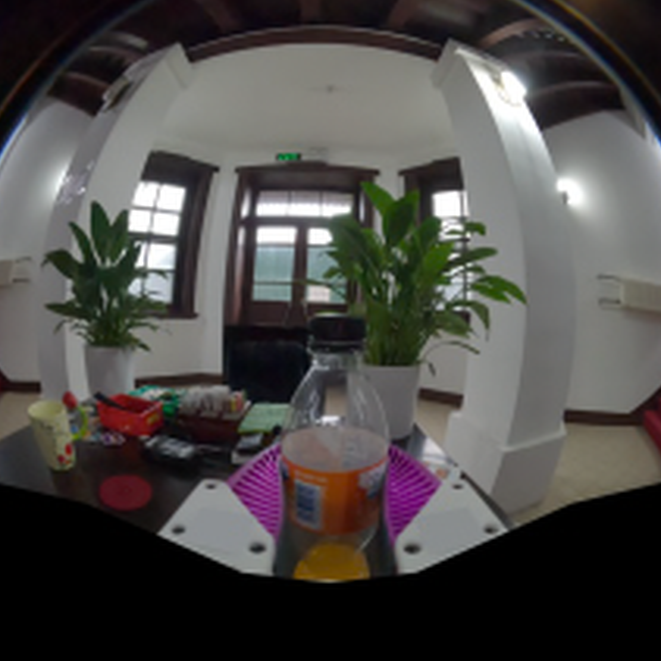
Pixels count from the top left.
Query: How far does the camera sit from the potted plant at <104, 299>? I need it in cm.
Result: Approximately 51.9 centimeters.
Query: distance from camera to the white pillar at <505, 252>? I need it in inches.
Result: Depth: 40.1 inches.
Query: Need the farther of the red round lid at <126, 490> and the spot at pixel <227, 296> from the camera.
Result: The spot at pixel <227, 296> is further away.
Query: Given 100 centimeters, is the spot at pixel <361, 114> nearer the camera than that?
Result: No
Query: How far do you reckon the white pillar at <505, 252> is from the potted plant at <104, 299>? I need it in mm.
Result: About 1491 millimeters apart.
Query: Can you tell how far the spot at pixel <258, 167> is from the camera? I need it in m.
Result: Roughly 3.210 meters from the viewpoint.
